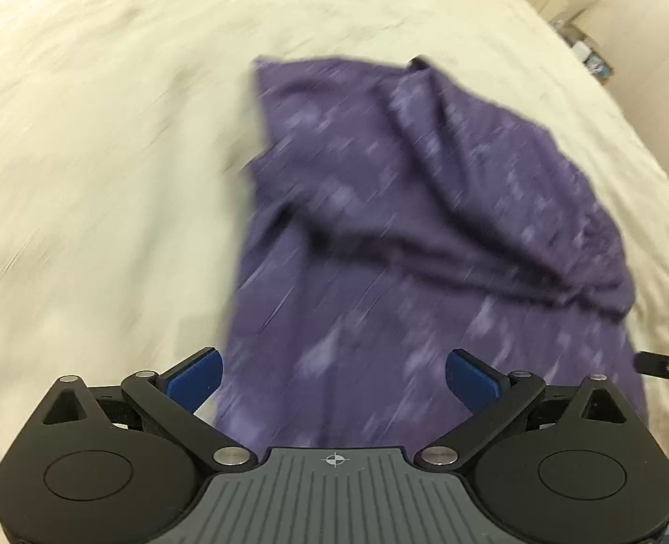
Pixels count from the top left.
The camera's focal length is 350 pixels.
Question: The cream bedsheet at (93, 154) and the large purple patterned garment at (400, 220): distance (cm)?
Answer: Around 18.1 cm, point to point.

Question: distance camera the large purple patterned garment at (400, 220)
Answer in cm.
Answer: Maybe 20.0 cm.

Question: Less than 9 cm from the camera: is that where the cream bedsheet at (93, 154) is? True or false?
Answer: False

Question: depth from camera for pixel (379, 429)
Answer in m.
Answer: 0.135 m or so.

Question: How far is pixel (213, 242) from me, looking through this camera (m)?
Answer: Its depth is about 0.163 m.

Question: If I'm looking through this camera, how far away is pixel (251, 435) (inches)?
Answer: Roughly 4.7 in from the viewpoint.

